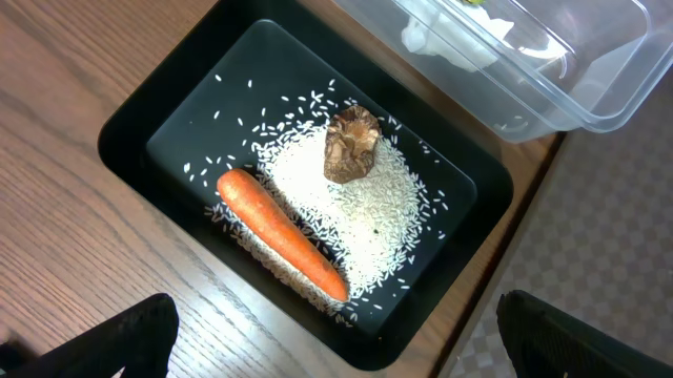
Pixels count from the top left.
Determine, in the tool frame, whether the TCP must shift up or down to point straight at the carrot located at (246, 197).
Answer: down
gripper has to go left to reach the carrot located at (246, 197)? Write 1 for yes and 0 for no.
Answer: 1
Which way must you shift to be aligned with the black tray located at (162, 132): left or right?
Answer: left
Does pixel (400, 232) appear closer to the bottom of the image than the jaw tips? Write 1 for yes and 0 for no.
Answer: 0
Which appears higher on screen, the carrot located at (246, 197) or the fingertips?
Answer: the carrot located at (246, 197)
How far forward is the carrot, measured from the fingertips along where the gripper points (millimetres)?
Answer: 153 mm
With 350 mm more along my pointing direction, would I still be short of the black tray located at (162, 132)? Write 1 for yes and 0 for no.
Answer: 0
